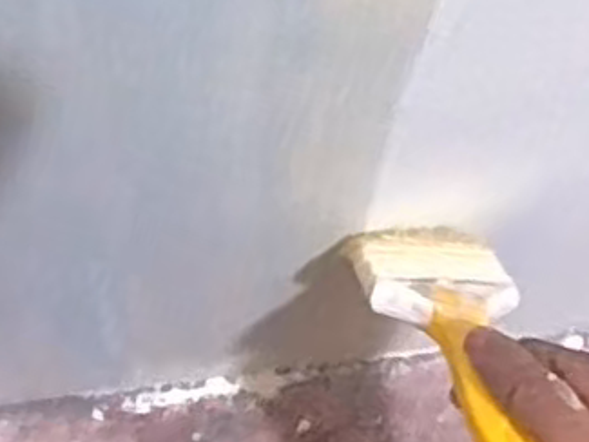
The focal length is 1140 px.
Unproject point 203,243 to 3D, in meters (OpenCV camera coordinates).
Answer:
(-0.039, 0.010, 0.489)

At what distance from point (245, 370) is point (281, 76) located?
1.188 ft

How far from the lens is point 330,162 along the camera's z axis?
433mm

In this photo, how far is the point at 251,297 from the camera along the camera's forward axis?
56.5 centimetres

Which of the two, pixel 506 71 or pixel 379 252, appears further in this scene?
pixel 379 252

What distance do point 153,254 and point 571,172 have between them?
181mm

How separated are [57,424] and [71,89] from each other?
36.9 centimetres

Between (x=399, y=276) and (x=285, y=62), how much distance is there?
133 millimetres

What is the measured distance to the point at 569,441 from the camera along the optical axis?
1.168ft

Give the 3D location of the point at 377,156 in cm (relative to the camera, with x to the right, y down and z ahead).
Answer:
(3.1, -2.4, 43.4)

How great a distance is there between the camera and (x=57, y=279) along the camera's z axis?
19.79 inches

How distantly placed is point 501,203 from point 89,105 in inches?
8.26

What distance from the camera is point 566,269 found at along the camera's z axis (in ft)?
2.041

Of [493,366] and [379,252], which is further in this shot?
[379,252]

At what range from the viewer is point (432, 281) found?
0.459m

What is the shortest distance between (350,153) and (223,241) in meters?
0.088

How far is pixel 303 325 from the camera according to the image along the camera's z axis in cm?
71.5

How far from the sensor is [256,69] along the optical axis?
36.1cm

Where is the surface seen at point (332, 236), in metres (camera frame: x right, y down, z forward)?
(0.017, 0.007, 0.499)

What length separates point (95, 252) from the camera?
0.483 metres
